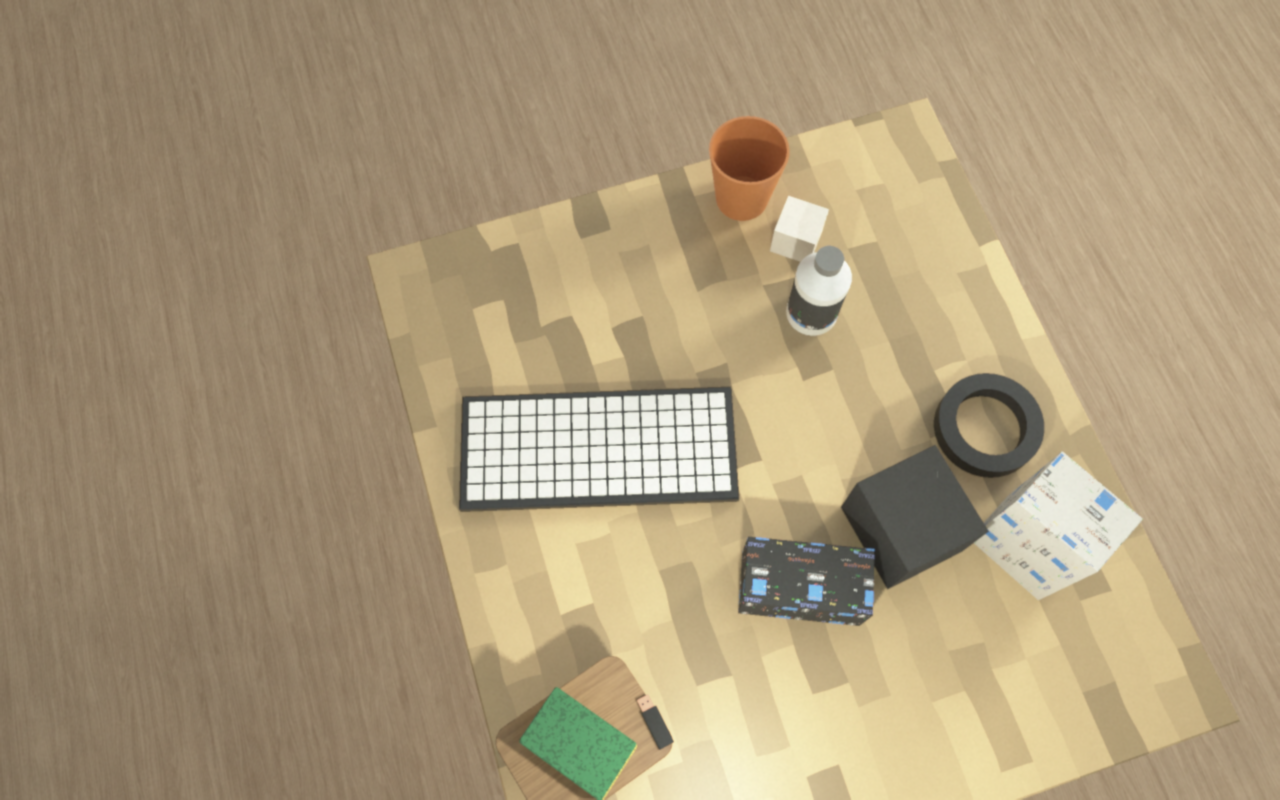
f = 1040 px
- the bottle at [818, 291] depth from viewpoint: 1.099m.
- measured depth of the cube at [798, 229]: 1.182m.
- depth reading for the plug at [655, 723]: 0.951m.
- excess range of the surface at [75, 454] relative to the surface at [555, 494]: 0.915m.
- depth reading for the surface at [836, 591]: 1.016m.
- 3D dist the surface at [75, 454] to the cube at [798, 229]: 1.568m.
